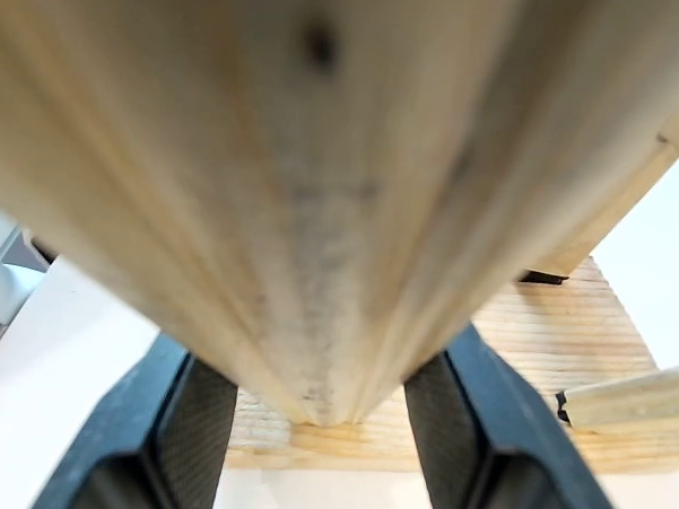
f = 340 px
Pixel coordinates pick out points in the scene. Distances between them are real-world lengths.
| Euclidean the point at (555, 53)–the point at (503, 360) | 5 centimeters |
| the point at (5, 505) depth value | 13 centimeters |
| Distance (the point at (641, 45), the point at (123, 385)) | 9 centimeters |
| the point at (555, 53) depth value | 4 centimeters |
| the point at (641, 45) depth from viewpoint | 4 centimeters |
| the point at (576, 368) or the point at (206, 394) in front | the point at (206, 394) |
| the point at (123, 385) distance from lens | 6 centimeters |
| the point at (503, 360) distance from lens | 7 centimeters |
